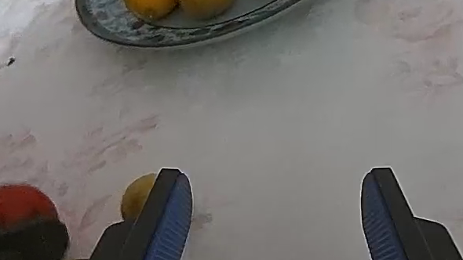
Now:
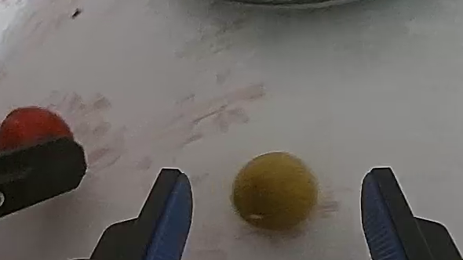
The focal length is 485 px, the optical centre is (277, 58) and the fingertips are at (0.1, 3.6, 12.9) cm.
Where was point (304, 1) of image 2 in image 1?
[192, 41]
